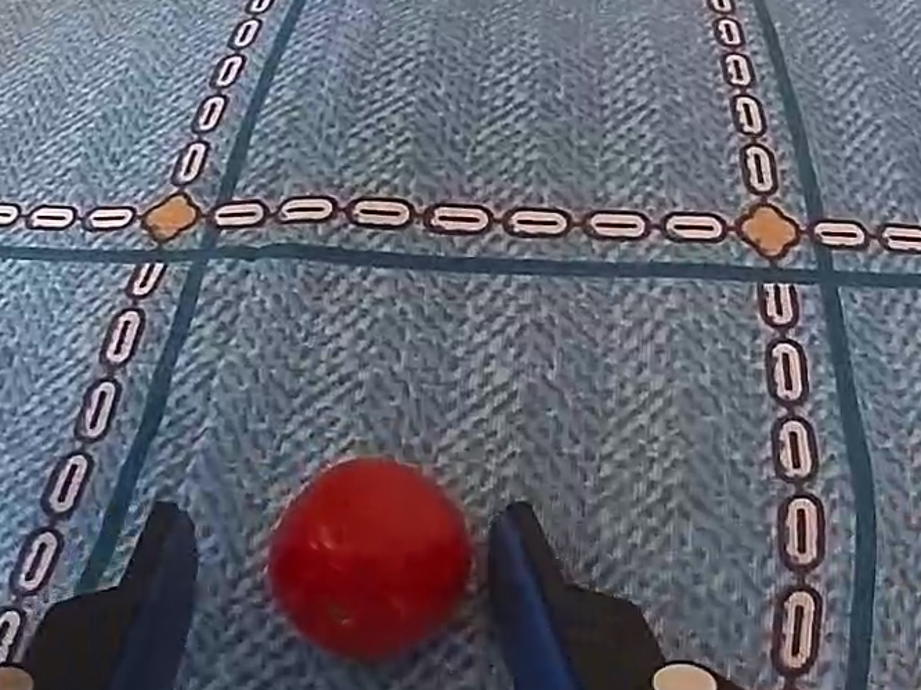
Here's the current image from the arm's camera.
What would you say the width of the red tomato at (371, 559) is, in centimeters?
2.8 cm

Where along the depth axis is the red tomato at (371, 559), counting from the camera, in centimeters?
11.0 cm

